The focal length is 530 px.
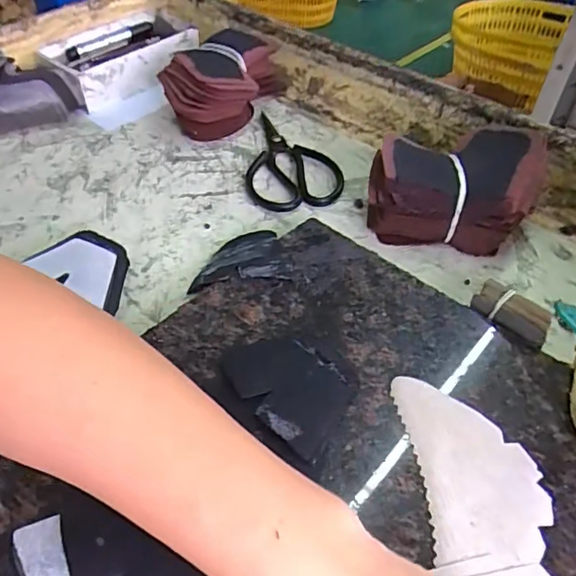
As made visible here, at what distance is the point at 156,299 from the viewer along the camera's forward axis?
451 mm

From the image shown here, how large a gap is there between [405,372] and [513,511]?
108 millimetres

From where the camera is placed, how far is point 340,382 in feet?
1.184

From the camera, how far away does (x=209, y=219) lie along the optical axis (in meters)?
0.519

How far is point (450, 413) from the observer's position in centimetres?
34.9

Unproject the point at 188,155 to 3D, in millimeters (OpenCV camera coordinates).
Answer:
(-110, -147, 584)

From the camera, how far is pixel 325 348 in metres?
0.385

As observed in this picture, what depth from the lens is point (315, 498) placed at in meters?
0.210

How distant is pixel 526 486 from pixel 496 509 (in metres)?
0.026

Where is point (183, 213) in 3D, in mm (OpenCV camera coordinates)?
(-103, -74, 522)

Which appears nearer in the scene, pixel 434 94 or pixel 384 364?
pixel 384 364

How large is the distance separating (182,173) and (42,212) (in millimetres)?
144

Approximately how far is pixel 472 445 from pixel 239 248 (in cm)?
24.7

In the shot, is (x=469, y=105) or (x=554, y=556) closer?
(x=554, y=556)

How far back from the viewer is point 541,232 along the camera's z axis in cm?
50.4

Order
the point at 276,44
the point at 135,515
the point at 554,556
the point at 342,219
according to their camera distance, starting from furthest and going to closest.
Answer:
1. the point at 276,44
2. the point at 342,219
3. the point at 554,556
4. the point at 135,515

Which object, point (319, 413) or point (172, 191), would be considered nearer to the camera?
point (319, 413)

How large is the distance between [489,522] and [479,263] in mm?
241

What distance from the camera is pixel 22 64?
25.30 inches

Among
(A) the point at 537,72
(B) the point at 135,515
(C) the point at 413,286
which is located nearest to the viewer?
(B) the point at 135,515

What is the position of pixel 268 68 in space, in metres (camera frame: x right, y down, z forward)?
(-0.023, -0.254, 0.612)

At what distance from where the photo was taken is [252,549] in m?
0.184

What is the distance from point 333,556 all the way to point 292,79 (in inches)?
22.95
